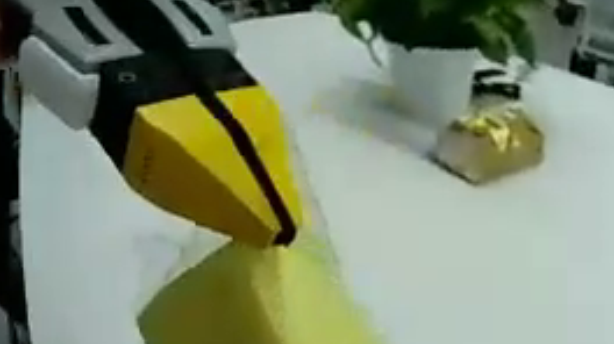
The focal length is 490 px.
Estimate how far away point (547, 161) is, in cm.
65.2
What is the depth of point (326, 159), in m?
0.683
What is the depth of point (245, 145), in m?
0.137
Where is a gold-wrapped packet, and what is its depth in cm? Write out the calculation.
Pixel: (489, 145)
Edge pixels: (477, 112), (499, 178)
Apparent size = √((499 - 477)² + (178 - 112)²) = 70 px
Real size ≈ 9.0 cm
Depth = focal length · real size / apparent size = 490 · 9.0 / 70 = 63.0 cm
